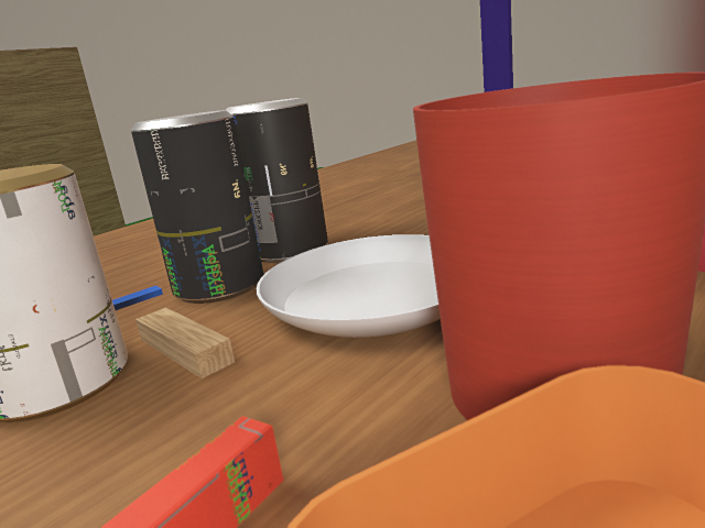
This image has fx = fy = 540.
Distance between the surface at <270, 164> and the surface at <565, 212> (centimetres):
28.4
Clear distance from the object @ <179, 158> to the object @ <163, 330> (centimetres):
3.3
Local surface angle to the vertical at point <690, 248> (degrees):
3
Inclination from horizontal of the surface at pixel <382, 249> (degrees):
49
